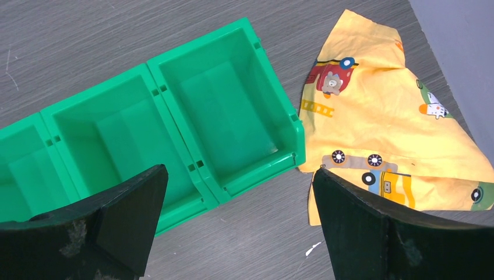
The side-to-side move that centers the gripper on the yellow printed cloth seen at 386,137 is 18.4 centimeters right.
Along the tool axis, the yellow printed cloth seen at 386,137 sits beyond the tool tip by 12.7 centimeters.
